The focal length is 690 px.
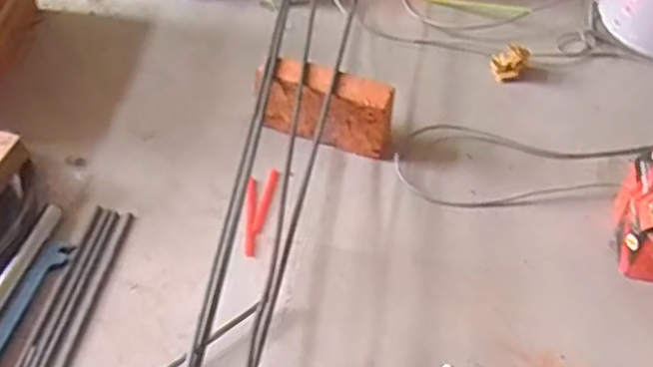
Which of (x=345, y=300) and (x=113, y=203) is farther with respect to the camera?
(x=113, y=203)

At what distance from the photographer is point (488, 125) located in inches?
40.77

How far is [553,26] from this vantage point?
1.192 meters

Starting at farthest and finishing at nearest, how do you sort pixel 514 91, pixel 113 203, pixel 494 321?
1. pixel 514 91
2. pixel 113 203
3. pixel 494 321

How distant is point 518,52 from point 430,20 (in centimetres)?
17.8

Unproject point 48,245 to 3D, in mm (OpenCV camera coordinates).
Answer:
(-341, 77, 846)

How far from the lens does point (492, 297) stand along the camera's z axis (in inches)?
31.96

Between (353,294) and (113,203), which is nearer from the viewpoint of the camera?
(353,294)

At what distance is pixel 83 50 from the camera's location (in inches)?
43.61

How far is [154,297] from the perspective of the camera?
2.615ft

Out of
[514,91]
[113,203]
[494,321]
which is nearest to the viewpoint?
[494,321]

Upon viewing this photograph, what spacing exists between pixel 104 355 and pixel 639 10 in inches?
34.65

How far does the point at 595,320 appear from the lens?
789mm

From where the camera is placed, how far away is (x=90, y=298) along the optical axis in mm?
802

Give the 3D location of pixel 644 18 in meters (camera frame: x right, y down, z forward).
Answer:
(0.474, -0.246, 1.027)

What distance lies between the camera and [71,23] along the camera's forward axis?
115.8 cm

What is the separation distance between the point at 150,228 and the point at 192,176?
0.098m

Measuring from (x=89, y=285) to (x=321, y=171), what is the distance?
0.324m

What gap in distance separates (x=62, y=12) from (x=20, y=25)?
0.076 metres

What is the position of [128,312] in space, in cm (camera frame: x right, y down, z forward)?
(-22.6, 14.8, 78.8)

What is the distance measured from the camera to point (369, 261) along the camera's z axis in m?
0.841

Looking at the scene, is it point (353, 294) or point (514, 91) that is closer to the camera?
point (353, 294)

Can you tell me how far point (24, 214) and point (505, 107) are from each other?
68.6cm
